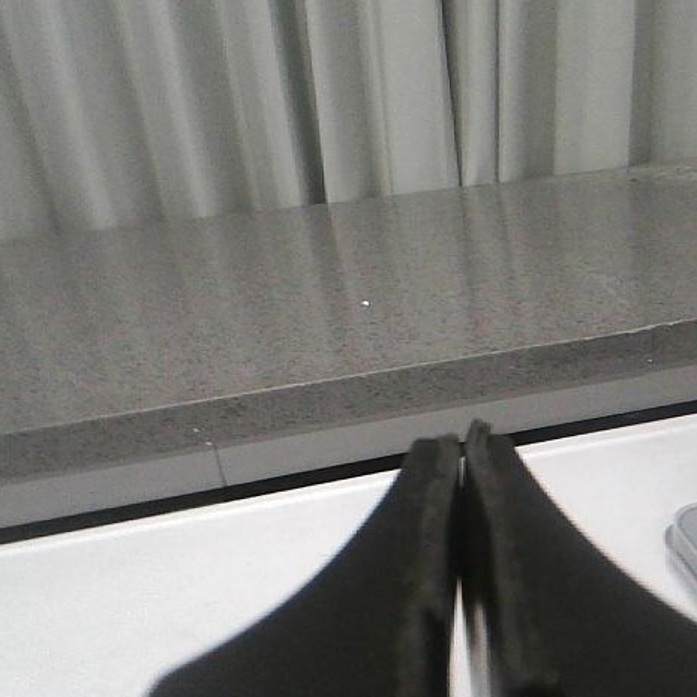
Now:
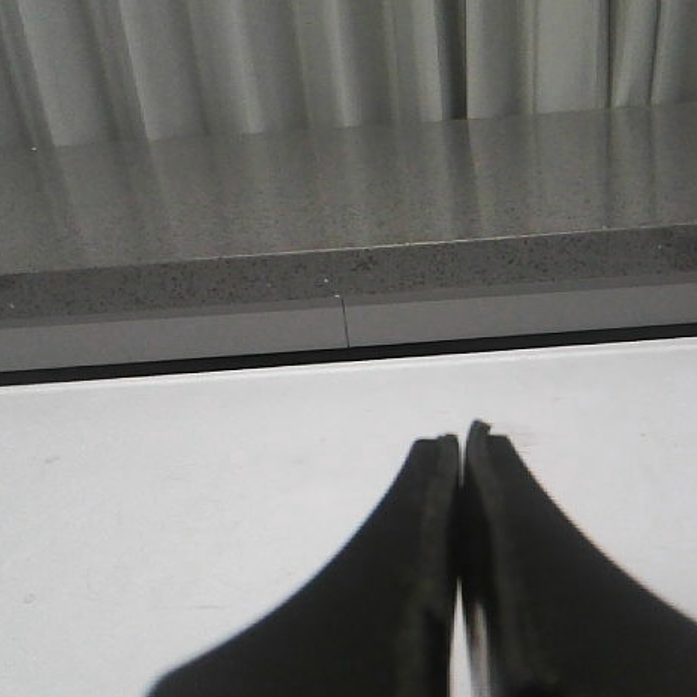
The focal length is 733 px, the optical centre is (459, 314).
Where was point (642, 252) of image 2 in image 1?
[496, 374]
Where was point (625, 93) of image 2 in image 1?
[475, 168]
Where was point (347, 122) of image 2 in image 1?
[203, 210]
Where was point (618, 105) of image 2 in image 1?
[469, 183]
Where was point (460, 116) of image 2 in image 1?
[319, 199]
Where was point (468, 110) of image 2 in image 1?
[326, 191]
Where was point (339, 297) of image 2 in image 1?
[211, 444]
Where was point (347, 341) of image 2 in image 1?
[222, 481]
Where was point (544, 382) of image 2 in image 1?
hidden
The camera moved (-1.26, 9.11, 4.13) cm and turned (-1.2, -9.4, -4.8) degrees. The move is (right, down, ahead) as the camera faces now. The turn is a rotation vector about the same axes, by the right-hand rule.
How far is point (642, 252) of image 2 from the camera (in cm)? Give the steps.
Match in image 1: (496, 374)
Lens distortion: small
Corrected for the turn = (496, 374) rotated by (1.2, 9.4, 4.8) degrees = (614, 368)
Disparity in y = 368 - 252 = 116 px
Pixels from centre = 368 - 314 = 54 px
Depth = (focal length * move down - pixels from centre * move ahead) / disparity = (733 * 9.11 - 54 * 4.13) / 116 = (6677.63 - 223.02) / 116 = 6454.61 / 116 = 55.6 cm
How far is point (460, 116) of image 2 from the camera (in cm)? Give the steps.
Match in image 1: (319, 199)
Lens distortion: small
Corrected for the turn = (319, 199) rotated by (1.2, 9.4, 4.8) degrees = (451, 179)
Disparity in y = 179 - 116 = 63 px
Pixels from centre = 179 - 314 = -135 px
Depth = (focal length * move down - pixels from centre * move ahead) / disparity = (733 * 9.11 - (-135) * 4.13) / 63 = (6677.63 - (-557.55)) / 63 = 7235.18 / 63 = 114.8 cm
